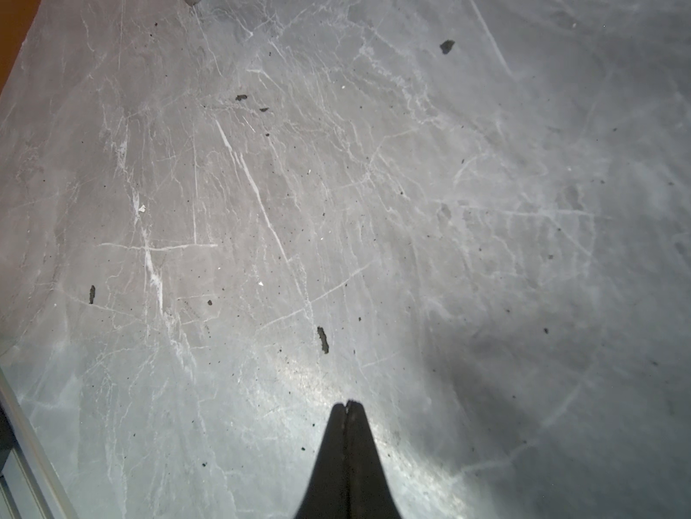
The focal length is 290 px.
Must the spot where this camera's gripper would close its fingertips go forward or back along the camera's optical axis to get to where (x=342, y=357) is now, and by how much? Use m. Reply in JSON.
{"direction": "forward", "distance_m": 0.055}

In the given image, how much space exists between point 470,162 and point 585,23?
75mm

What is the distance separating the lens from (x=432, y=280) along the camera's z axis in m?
0.139

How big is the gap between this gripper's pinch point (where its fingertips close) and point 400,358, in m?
0.051

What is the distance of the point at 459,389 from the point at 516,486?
3.7 cm

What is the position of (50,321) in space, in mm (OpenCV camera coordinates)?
(-264, 51, 263)

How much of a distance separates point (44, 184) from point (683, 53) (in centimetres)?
49.5

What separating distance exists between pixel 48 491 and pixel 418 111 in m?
0.368

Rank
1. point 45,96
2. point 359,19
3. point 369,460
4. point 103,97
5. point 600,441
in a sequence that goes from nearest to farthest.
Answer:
1. point 369,460
2. point 600,441
3. point 359,19
4. point 103,97
5. point 45,96

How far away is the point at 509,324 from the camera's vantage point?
0.124 m

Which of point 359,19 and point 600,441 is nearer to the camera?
point 600,441

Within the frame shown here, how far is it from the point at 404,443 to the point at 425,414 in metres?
0.016

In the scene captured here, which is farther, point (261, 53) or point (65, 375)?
point (65, 375)

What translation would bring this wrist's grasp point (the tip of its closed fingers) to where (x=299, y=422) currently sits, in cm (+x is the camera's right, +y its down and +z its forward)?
(-2.3, 3.2, 5.9)

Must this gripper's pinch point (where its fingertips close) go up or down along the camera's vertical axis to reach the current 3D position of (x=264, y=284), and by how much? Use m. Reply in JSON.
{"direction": "up", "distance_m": 0.034}

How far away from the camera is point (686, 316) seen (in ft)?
0.337

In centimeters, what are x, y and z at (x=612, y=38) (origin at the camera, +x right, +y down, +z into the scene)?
(11.6, -9.0, 12.3)

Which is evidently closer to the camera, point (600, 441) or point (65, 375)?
point (600, 441)

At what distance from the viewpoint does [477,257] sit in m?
0.132

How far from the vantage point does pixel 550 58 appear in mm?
132

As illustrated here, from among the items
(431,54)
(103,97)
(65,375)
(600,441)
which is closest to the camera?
(600,441)

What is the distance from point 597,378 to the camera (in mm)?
110

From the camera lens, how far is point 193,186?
215 millimetres

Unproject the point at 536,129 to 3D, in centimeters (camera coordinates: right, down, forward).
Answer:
(8.7, -5.5, 13.0)

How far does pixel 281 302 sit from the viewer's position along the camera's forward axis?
0.558 feet

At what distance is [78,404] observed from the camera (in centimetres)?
23.0

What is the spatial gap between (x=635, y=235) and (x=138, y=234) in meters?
0.302
